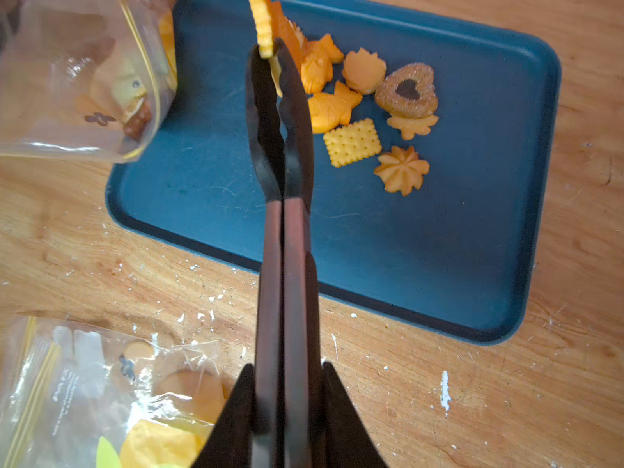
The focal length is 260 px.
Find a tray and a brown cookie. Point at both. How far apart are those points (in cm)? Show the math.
Tray: at (426, 257), depth ≈ 23.2 cm
Brown cookie: at (405, 94), depth ≈ 22.9 cm
Offset across the image ≈ 13.4 cm
Depth offset = 23.2 − 22.9 = 0.3 cm
Total distance = √(offset across the image² + depth offset²) = √(13.4² + 0.3²) = 13.4 cm
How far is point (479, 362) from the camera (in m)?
0.221
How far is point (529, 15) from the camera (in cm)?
26.5
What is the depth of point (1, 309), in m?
0.255
